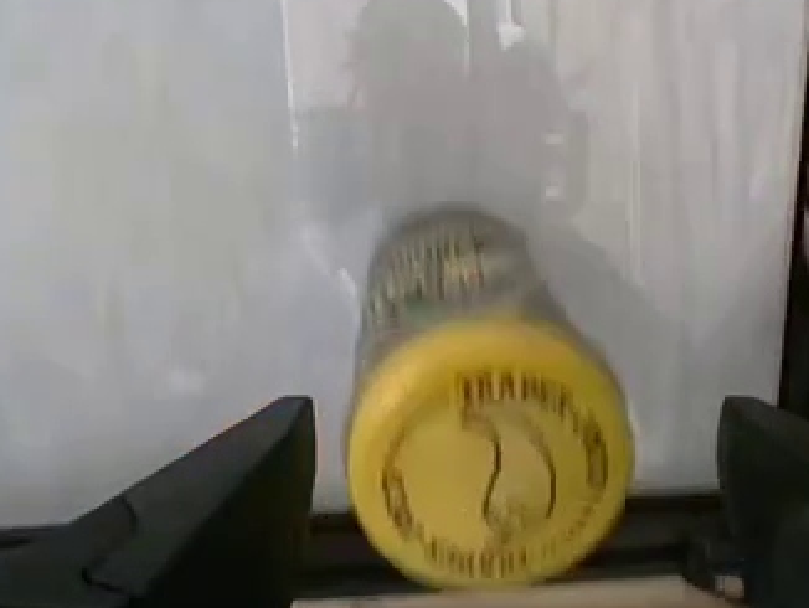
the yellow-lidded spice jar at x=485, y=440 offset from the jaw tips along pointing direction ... 1.7 cm
